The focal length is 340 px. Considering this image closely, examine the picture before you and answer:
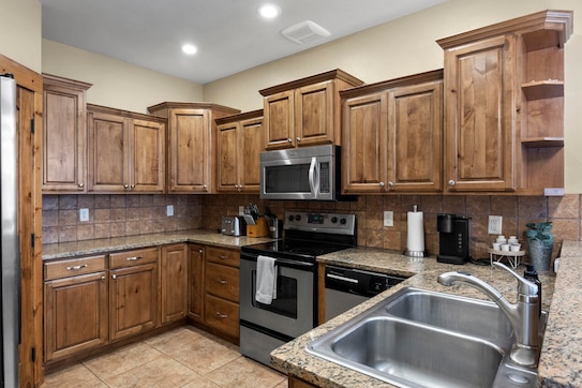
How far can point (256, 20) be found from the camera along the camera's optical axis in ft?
8.96

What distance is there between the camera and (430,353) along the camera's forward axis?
1.24m

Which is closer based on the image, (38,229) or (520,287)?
(520,287)

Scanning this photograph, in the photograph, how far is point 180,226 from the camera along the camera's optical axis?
4123mm

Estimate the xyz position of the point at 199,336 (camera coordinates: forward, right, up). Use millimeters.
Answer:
(3258, -865, -1346)

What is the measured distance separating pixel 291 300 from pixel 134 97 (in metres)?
2.78

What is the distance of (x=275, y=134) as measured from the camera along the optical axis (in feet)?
10.00

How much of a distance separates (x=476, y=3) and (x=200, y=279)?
3.20m

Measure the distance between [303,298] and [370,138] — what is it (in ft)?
4.17

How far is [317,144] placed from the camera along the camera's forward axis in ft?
9.06

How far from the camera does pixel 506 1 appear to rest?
2.23 meters

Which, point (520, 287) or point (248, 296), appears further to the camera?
point (248, 296)

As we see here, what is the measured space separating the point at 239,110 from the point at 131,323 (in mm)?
2427

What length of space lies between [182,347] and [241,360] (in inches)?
23.3

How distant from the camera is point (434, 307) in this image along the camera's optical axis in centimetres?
157

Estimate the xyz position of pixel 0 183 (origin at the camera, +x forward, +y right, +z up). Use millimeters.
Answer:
(1033, -881, 31)

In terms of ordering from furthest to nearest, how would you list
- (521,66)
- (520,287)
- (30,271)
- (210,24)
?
(210,24)
(30,271)
(521,66)
(520,287)

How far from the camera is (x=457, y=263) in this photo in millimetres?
2216

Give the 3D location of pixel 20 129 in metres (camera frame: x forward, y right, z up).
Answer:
(2.17, -1.72, 0.42)

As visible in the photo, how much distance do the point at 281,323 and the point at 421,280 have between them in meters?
1.22

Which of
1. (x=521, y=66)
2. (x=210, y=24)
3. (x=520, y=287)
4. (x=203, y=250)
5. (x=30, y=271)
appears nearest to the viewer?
(x=520, y=287)

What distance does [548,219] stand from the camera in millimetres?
2096

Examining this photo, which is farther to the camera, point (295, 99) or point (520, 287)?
point (295, 99)
